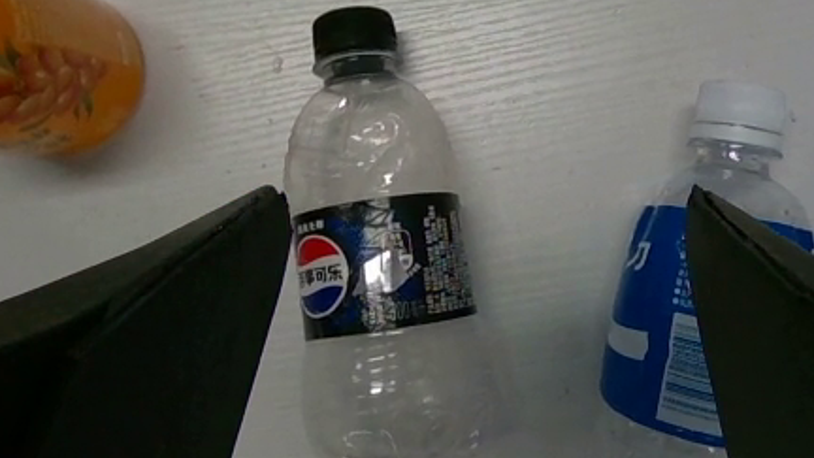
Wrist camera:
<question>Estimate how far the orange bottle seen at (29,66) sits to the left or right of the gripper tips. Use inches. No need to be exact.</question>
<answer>Left 5 in</answer>
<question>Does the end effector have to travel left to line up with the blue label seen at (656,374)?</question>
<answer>No</answer>
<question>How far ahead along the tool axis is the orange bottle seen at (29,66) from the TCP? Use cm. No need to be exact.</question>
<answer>7 cm</answer>
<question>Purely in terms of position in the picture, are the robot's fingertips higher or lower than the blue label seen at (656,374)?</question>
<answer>Higher</answer>
